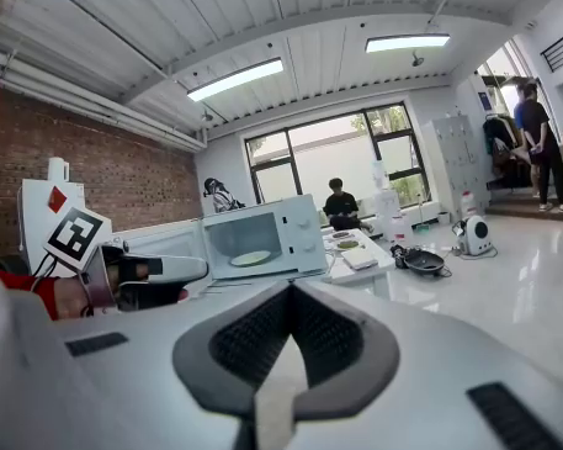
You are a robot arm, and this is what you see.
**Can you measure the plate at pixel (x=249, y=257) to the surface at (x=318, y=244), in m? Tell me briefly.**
Estimated: 0.28 metres.

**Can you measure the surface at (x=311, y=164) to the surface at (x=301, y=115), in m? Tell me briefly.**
Estimated: 0.90 metres.

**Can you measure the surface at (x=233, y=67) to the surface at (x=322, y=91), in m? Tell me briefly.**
Estimated: 1.56 metres.

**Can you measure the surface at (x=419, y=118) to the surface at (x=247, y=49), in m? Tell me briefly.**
Estimated: 2.89 metres.

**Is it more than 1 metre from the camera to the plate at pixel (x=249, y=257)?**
No.

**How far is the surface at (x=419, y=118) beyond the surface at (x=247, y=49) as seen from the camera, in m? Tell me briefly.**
Approximately 0.90 metres.

